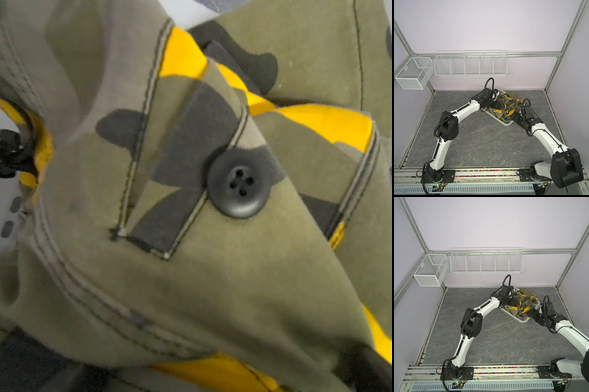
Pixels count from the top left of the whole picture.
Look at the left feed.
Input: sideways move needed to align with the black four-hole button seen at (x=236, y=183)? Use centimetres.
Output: Probably 0.5 centimeters right.
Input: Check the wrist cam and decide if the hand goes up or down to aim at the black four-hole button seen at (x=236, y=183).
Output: Up, in its own frame.
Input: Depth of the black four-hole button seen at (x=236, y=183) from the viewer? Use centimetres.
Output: Close to 7.2 centimeters.
